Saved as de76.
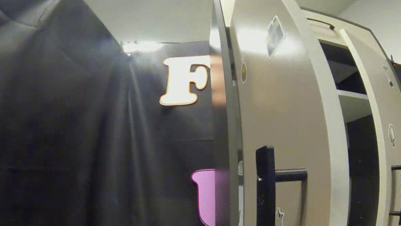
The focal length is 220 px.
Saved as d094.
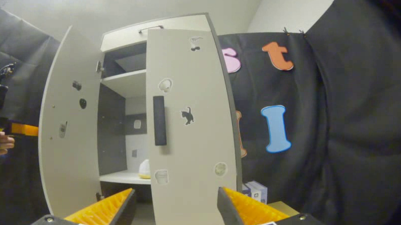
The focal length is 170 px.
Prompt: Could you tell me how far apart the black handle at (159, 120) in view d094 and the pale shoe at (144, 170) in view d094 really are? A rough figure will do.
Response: 23 cm

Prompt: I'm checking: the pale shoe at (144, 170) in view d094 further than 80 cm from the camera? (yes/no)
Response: no

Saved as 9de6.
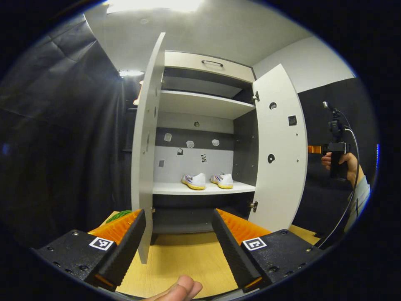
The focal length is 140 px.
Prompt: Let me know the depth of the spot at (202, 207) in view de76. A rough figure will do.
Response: 72 cm

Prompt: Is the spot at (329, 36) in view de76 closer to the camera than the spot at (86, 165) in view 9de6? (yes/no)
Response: yes

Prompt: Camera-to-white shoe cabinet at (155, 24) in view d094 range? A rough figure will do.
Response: 65 cm

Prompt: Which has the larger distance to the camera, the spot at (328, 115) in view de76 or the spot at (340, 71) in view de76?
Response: the spot at (340, 71) in view de76

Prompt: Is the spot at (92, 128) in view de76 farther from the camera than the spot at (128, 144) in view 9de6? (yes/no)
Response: no

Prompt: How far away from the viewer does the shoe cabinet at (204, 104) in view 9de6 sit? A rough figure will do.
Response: 61 cm

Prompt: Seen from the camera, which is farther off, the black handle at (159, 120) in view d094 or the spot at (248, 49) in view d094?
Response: the spot at (248, 49) in view d094

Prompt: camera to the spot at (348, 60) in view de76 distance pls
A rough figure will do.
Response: 53 cm

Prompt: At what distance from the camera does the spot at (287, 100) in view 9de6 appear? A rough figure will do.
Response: 38 cm

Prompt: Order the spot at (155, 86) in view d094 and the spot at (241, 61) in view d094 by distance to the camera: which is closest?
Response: the spot at (155, 86) in view d094

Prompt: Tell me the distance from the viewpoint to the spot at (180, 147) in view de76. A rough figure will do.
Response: 84 cm

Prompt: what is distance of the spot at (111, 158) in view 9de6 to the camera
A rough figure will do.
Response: 84 cm

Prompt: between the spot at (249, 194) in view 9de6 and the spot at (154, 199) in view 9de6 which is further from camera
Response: the spot at (154, 199) in view 9de6

